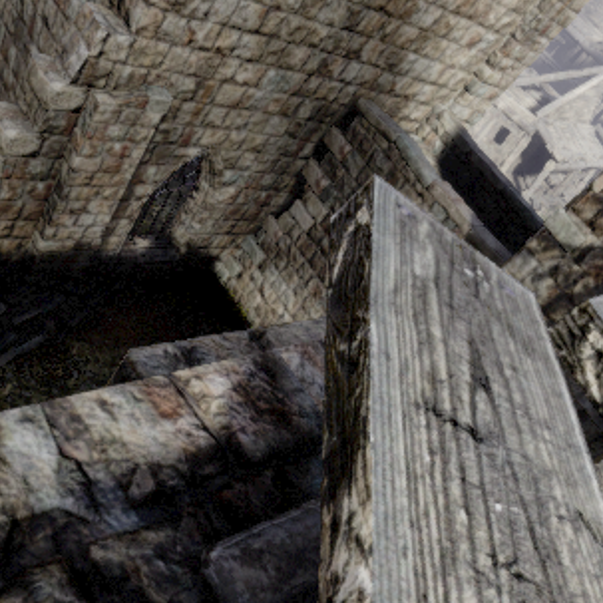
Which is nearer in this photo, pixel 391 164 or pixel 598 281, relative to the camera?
pixel 598 281

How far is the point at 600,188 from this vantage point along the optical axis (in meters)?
10.2

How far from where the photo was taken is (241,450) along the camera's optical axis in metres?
1.81

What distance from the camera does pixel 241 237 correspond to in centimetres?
1645

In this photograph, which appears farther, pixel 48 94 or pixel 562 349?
pixel 48 94

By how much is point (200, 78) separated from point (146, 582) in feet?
36.8

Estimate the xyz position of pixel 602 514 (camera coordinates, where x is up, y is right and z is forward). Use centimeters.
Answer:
(-41, 56, 125)

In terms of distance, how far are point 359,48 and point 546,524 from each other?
13.4 metres

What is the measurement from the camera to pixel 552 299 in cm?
1068

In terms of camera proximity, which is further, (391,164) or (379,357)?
(391,164)

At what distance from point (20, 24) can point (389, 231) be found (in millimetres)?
13300

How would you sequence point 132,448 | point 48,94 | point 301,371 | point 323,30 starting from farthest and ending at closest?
1. point 323,30
2. point 48,94
3. point 301,371
4. point 132,448

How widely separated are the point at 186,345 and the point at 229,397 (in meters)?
0.55

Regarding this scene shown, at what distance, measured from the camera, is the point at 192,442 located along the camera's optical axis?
5.65 feet

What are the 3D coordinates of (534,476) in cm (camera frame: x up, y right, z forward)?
(-33, 42, 121)

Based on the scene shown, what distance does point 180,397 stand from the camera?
1809 mm

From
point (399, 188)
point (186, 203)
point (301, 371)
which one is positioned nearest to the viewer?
point (301, 371)

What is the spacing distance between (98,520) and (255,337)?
55.3 inches

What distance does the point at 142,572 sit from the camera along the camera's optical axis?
1.38 meters

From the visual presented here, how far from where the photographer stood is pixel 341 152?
47.4 feet

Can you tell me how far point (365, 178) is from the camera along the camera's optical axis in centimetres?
1422

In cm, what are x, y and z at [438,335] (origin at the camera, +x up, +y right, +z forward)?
(-8, 27, 133)

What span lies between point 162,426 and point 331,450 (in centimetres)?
73
